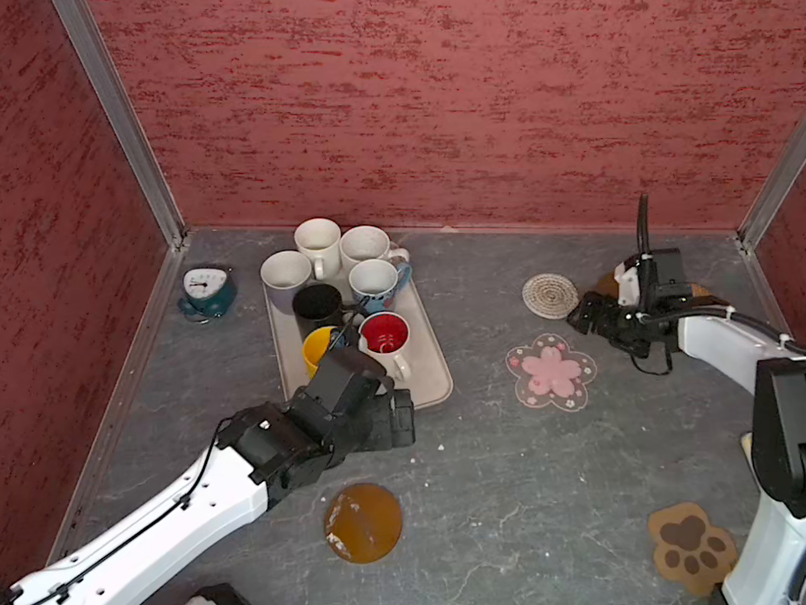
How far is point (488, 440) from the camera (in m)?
0.95
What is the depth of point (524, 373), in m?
1.03
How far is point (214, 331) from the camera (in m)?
1.09
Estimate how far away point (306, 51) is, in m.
0.96
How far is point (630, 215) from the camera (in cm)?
123.7
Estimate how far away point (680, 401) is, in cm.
99.3
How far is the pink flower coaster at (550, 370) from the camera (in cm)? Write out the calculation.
Opposite edges: (506, 362), (594, 378)
True size ≈ 15.1 cm
Size in pixels = sqrt((594 - 506)^2 + (378 - 362)^2) = 89 px
Focal length ≈ 600 px
Depth = focal length * true size / size in pixels = 600 * 15.1 / 89 = 101.8 cm
